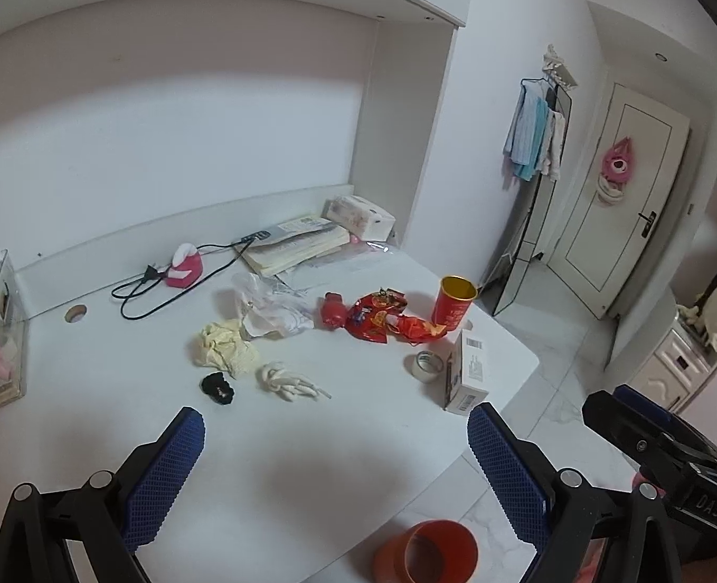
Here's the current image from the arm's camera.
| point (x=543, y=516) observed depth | 58 millimetres |
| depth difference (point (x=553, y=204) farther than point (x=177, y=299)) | 1804 millimetres |
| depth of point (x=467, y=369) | 412 millimetres |
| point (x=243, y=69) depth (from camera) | 463 millimetres |
